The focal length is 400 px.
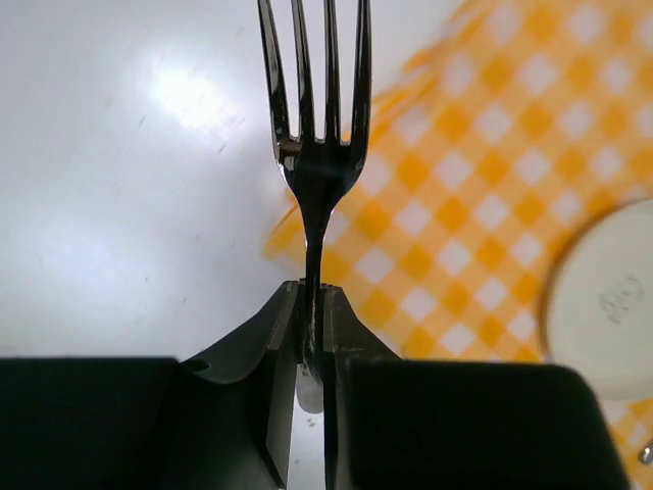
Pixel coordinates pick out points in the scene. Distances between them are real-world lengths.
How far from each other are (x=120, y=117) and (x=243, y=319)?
17.1cm

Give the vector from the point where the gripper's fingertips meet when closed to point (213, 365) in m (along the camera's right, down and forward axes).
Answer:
(-0.015, 0.005, -0.075)

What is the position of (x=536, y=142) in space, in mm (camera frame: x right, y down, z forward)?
(174, -88, 329)

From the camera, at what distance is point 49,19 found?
9.99 inches

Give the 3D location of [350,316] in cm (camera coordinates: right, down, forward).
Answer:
(0.6, 1.8, 10.8)

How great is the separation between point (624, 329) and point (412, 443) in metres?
0.466

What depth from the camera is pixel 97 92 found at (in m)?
0.267

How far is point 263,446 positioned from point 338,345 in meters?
0.025

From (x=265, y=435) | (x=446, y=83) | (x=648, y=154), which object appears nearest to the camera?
(x=265, y=435)

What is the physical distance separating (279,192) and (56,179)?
153mm

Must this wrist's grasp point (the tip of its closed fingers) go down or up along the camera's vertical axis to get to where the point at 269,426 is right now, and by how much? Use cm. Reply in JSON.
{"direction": "down", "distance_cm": 2.0}

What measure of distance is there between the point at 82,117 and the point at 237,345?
0.257m

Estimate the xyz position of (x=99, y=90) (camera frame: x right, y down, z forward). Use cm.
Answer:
(-15.3, -10.7, 26.7)

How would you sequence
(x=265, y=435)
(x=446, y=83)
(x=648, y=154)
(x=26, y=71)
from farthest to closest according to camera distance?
(x=648, y=154)
(x=446, y=83)
(x=26, y=71)
(x=265, y=435)

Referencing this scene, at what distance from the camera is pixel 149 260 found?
297 millimetres

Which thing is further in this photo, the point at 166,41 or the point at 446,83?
the point at 446,83

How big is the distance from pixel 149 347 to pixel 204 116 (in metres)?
0.180

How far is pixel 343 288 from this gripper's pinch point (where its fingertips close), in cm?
17.0

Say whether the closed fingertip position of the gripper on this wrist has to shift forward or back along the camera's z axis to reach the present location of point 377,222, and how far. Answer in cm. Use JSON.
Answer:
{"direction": "forward", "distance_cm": 16.2}

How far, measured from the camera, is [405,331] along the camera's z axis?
0.336 meters

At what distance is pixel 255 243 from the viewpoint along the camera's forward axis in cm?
30.9

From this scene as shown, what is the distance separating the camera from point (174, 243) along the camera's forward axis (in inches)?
11.72

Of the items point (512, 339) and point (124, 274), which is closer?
point (124, 274)

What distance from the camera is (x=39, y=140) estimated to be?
0.874 feet

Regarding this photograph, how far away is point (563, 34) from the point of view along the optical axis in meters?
0.313

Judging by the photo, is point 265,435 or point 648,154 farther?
point 648,154

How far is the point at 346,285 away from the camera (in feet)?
1.042
